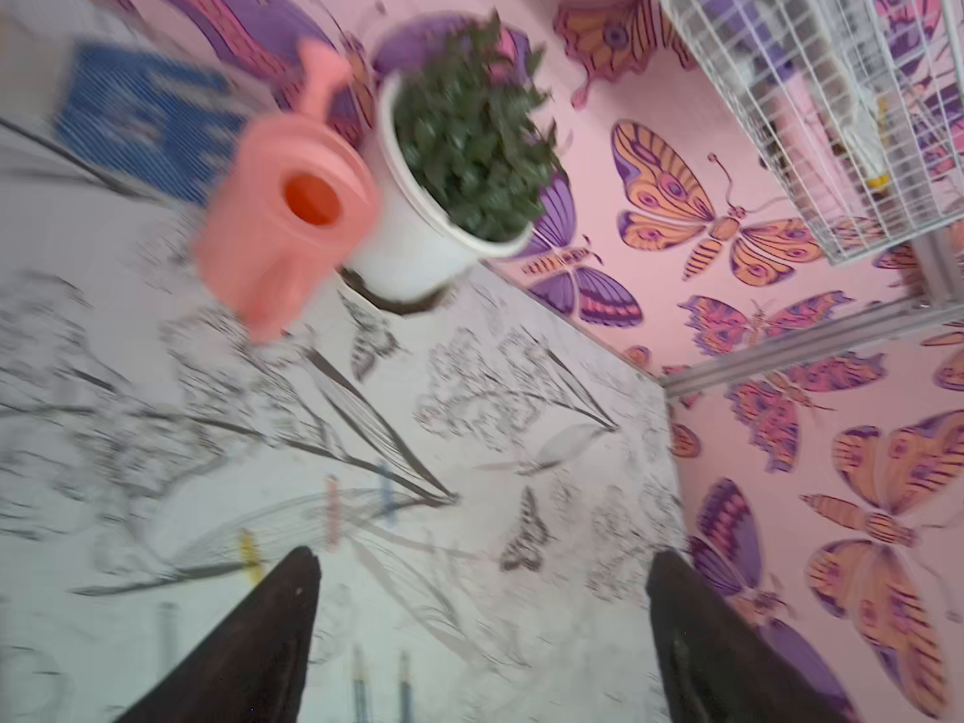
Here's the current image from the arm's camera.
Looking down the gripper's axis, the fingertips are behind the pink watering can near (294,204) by 0.22 m.
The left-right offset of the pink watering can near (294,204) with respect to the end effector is 0.12 m left.
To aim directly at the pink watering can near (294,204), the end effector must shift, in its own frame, up.
